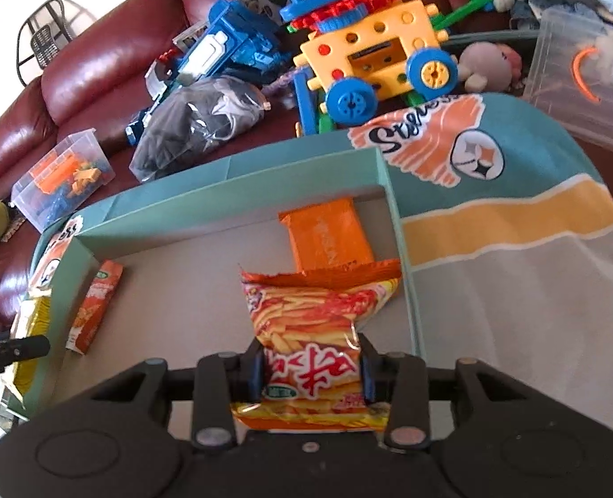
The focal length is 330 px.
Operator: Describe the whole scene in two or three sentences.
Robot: A black gripper holds a colorful orange and red snack bag above a shallow, open box with a pale green rim, which has a few other packets in it. The box rests on a surface covered with a teal, yellow and grey Steelers-themed cloth. Behind it, a dark red leather sofa is cluttered with plastic toys, clear bins and a grey plastic bag.
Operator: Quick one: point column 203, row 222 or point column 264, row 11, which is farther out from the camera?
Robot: That's point column 264, row 11.
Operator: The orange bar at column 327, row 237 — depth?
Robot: 10.1 inches or so.
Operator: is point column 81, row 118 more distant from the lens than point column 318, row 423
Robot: yes
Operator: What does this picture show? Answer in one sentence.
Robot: It shows a black gripper holding a bright snack bag over an open box containing other packets, with a toy-covered red sofa in the background.
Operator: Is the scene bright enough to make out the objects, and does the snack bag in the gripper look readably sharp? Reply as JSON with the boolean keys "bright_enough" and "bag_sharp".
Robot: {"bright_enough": true, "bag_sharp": true}
